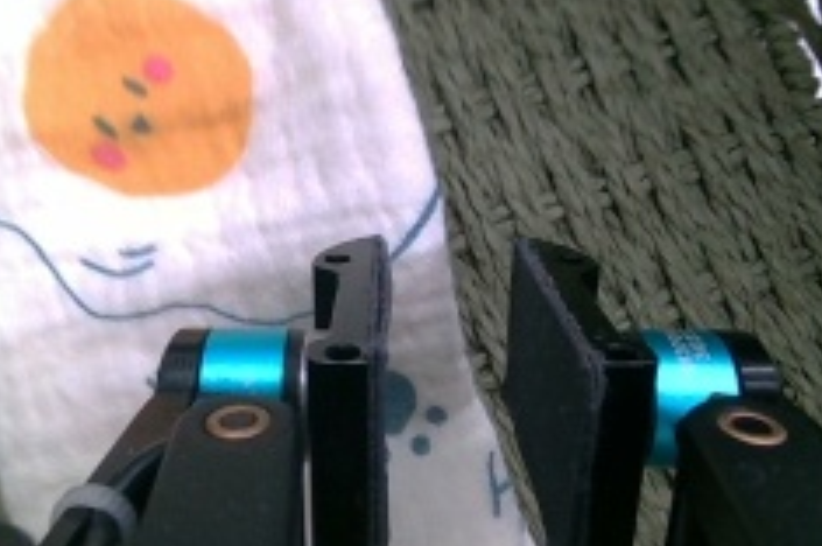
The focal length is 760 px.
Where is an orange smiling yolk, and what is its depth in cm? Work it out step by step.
Location: (141, 68)
Edge pixels: (26, 89), (250, 89)
Span in the image = 250 - 26 = 224 px
Real span ≈ 4.0 cm
Distance from the camera = focal length * real span / span in the image = 760 * 4.0 / 224 = 13.6 cm
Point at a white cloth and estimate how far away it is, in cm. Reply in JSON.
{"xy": [169, 127], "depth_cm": 13.8}
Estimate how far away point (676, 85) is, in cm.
15.1
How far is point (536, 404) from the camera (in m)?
0.095
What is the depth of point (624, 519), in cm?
8.0
